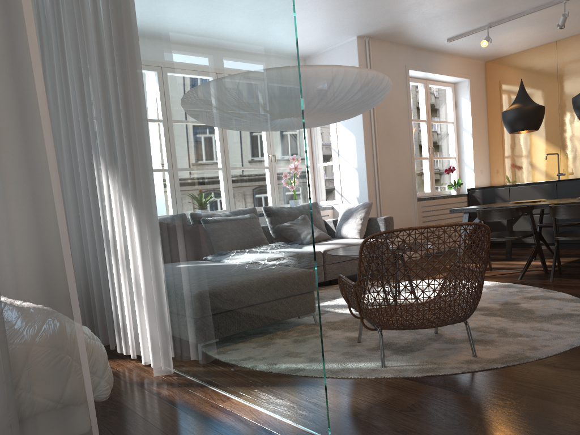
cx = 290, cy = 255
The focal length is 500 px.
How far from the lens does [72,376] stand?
1.28 metres

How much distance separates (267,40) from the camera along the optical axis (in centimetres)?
181

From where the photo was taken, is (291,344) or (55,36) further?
(55,36)

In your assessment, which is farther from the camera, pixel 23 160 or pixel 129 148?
pixel 129 148

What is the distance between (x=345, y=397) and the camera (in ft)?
7.30

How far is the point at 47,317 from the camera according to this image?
122 centimetres

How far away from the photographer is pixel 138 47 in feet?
8.13

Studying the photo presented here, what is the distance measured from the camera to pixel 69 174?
3443 millimetres

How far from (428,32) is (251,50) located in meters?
4.90

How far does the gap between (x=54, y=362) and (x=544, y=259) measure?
4.64m

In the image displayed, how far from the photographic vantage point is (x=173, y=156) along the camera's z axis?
98.2 inches

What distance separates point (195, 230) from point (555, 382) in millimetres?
1765

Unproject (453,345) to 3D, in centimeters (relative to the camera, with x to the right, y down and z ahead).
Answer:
(92, 51, 280)

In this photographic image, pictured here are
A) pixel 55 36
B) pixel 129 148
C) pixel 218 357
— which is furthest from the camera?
pixel 55 36

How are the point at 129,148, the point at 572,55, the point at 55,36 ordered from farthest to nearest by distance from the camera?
the point at 572,55
the point at 55,36
the point at 129,148

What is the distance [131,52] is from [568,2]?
16.9 feet

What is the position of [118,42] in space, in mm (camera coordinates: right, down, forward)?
(-883, -1091, 2572)

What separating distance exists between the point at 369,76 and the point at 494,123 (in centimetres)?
547

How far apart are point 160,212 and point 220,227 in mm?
605

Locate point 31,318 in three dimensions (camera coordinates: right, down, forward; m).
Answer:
(-0.62, 0.15, 1.19)

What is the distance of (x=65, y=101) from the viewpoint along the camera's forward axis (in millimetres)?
3350

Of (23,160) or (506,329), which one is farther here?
(506,329)

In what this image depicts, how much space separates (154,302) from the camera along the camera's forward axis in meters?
2.55
